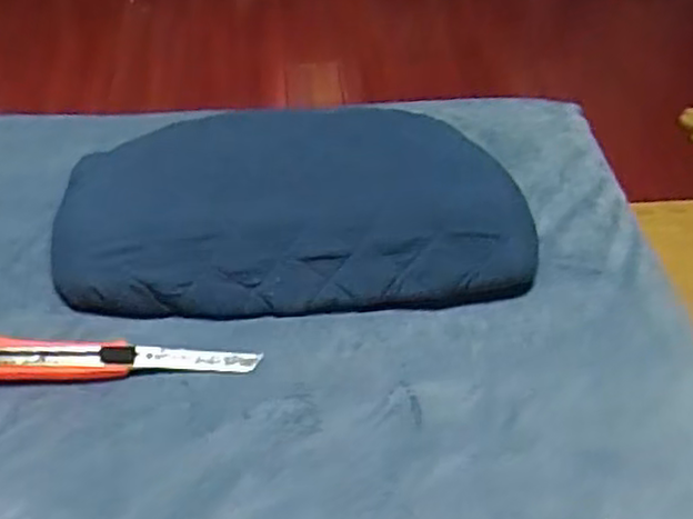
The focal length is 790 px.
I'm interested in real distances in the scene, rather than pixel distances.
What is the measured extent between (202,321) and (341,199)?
15.9cm

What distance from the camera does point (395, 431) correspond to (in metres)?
0.602

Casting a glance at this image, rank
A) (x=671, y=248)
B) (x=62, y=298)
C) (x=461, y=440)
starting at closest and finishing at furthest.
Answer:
1. (x=461, y=440)
2. (x=62, y=298)
3. (x=671, y=248)

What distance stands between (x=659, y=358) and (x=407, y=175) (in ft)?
0.854

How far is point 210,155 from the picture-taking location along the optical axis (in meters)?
0.735

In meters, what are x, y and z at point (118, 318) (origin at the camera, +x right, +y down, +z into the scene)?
(-0.190, 0.049, 0.655)

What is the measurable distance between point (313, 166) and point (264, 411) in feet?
0.749

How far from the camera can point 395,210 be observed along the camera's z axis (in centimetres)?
69.1

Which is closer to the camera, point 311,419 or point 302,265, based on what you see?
point 311,419

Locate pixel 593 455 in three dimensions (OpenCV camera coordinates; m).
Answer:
(0.181, 0.143, 0.588)

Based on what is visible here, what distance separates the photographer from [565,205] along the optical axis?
775 millimetres

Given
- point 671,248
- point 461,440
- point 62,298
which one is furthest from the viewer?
point 671,248

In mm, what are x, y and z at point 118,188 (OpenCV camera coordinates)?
(-209, -65, 716)

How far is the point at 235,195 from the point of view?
2.271ft

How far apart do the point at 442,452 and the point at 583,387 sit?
13.0 cm

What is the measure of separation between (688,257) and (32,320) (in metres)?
1.239

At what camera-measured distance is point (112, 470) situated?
56.7cm

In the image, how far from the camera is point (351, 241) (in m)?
0.677

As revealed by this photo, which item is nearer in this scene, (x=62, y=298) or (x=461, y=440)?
(x=461, y=440)

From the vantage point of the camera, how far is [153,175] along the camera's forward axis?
28.17 inches

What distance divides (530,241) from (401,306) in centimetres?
13.4

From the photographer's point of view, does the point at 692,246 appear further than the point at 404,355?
Yes

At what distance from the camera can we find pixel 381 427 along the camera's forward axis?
0.604 metres
